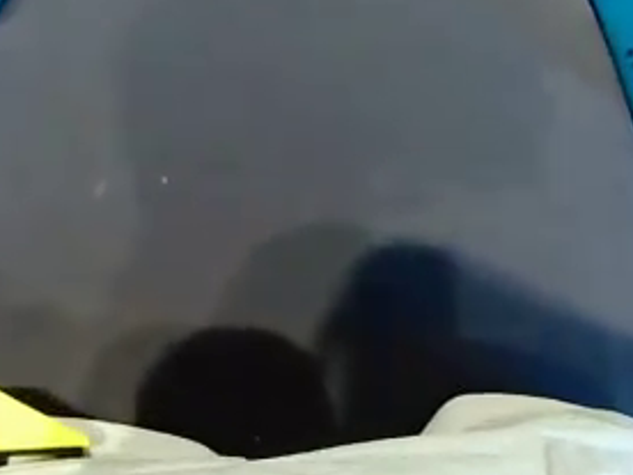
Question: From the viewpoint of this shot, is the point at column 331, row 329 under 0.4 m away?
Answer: yes

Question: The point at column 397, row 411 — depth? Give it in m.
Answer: The point at column 397, row 411 sits about 0.181 m away.

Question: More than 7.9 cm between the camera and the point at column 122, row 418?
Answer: yes

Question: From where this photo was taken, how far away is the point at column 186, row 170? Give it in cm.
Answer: Depth: 19.4 cm.

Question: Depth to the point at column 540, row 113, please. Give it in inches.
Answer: Close to 10.2 in.

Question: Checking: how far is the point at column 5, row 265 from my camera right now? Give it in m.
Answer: The depth is 0.164 m.

